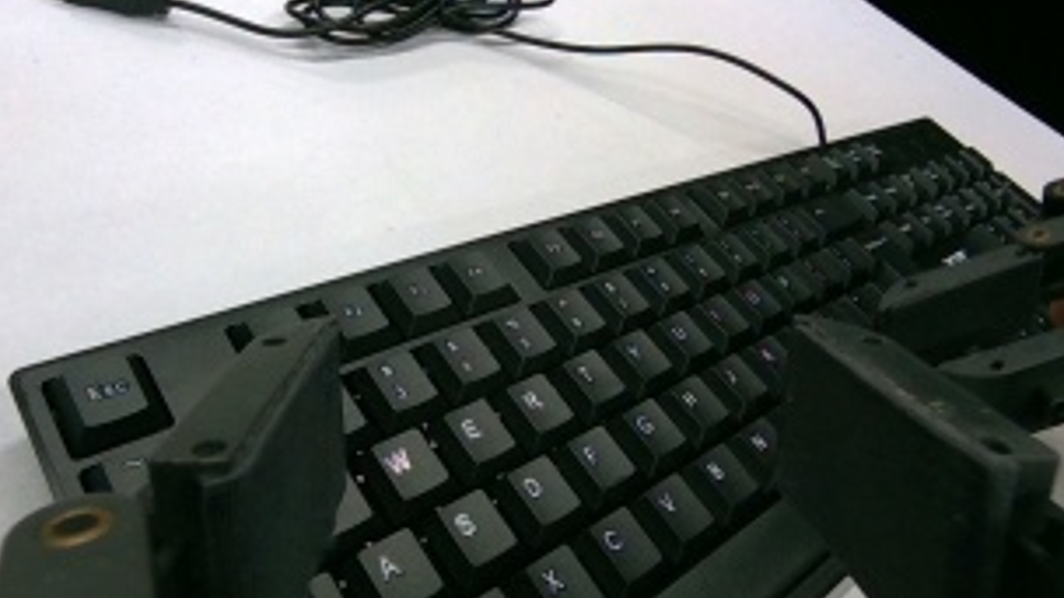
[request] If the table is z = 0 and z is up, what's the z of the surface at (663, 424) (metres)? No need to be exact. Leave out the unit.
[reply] 0.02
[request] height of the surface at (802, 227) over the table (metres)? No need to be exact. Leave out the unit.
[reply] 0.02
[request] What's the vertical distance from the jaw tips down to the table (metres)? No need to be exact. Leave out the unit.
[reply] 0.08
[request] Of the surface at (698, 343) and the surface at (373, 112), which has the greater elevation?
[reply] surface at (698, 343)
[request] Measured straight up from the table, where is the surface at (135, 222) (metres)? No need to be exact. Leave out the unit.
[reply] 0.00
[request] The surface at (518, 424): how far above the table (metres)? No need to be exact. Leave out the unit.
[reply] 0.02
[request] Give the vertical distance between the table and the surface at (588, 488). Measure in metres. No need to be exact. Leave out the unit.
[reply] 0.02
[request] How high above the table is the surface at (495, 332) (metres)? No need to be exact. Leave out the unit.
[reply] 0.02
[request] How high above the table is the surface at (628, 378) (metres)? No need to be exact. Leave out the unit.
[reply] 0.02
